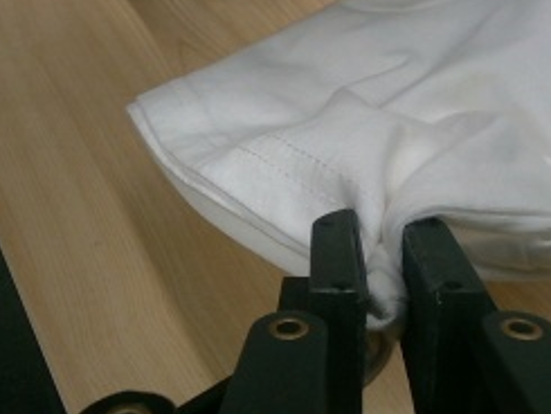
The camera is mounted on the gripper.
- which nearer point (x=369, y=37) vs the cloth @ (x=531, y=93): the cloth @ (x=531, y=93)
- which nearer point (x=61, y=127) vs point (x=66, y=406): point (x=66, y=406)
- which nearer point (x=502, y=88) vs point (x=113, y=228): point (x=502, y=88)
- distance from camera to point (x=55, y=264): 0.225 metres
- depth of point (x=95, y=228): 0.234 metres
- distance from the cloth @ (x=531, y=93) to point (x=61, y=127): 0.230 metres
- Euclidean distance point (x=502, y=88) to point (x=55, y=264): 0.195 metres
